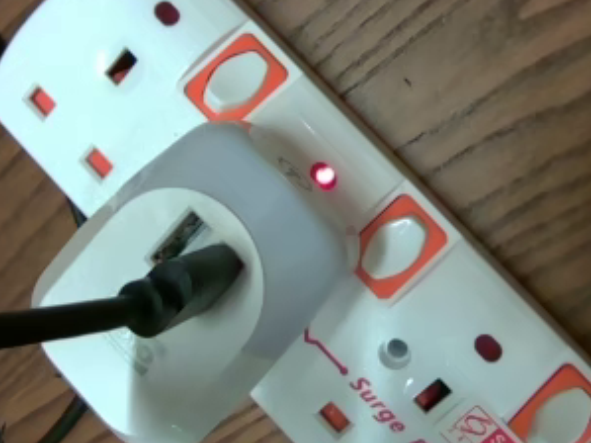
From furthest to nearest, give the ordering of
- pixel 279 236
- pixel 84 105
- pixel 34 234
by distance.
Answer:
pixel 34 234 → pixel 84 105 → pixel 279 236

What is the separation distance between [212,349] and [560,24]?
0.369 ft

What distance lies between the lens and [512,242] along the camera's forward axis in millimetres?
161

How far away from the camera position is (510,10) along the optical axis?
0.16 meters

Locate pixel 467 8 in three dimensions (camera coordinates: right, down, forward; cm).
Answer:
(4.3, -5.3, 15.9)

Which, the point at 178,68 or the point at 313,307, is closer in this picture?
the point at 313,307

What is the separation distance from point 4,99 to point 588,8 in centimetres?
14.8

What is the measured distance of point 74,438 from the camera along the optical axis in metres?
0.21

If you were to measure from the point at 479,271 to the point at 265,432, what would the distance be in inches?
3.27

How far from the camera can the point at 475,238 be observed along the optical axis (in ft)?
0.54

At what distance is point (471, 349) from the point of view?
142mm

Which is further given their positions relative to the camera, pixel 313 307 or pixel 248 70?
pixel 248 70

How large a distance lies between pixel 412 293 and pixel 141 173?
6.4 cm

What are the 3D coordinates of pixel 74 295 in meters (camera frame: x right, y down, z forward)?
(-0.044, 0.015, 0.130)

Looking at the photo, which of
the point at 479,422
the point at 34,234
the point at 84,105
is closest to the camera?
the point at 479,422

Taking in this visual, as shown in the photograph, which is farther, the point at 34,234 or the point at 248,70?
the point at 34,234

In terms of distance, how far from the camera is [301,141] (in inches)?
5.90

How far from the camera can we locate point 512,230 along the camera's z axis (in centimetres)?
16.1

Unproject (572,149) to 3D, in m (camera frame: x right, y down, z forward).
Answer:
(0.069, -0.018, 0.155)

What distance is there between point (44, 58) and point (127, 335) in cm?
7.8

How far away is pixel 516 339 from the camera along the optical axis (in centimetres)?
14.1

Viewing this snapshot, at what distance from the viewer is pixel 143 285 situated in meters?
0.10

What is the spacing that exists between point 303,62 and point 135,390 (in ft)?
0.31
